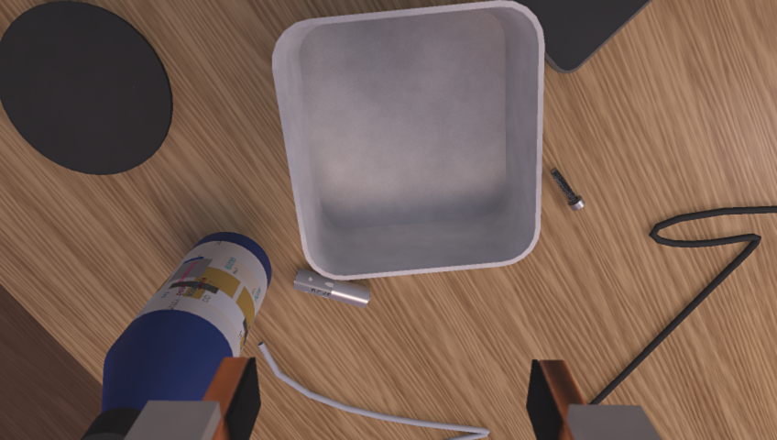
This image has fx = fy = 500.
The side offset from the fingertips to the battery located at [332, 288] works out to 4.0 cm to the left.
To center on the bolt located at [563, 183], the arm must translate right.
The straight-line distance between the gripper tips and the bin located at [414, 137] is 17.3 cm.
With respect to the fingers, the bottle located at [183, 331] is located on the left.
In gripper coordinates, the offset from the fingertips to the coaster located at [84, 87] is 17.8 cm to the left, 7.3 cm up and 16.1 cm forward.
Centering the claw on pixel [21, 10] means moving it 20.6 cm to the left and 11.4 cm up.
